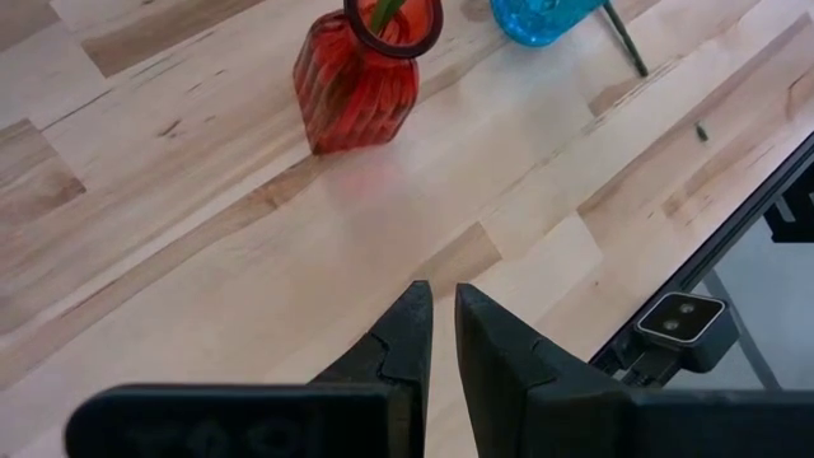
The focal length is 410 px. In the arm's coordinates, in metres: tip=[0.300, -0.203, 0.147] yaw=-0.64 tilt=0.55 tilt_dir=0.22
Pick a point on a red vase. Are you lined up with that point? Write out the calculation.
Red vase: at (360, 70)
Going straight down, the gripper lands at: (336, 278)
Error right in the image ≈ -0.008 m (as if seen from straight overhead; perspective puts the point's pixel right of the landing spot)
Error up in the image ≈ 0.088 m
Image right, in the arm's axes = (cos(yaw), sin(yaw)) = (cos(-0.64), sin(-0.64)) = (0.802, -0.597)
Image up, in the arm's axes = (-sin(yaw), cos(yaw)) = (0.597, 0.802)
Move = error right * image right + error up * image up = -0.008 * (0.802, -0.597) + 0.088 * (0.597, 0.802) = (0.046, 0.075) m
Goal = tip + move = (0.300, -0.203) + (0.046, 0.075) = (0.346, -0.128) m
Length of the move = sqrt(0.046^2 + 0.075^2) = 0.088 m
Lined up (within 0.02 m)? 0.088 >= 0.02, so no
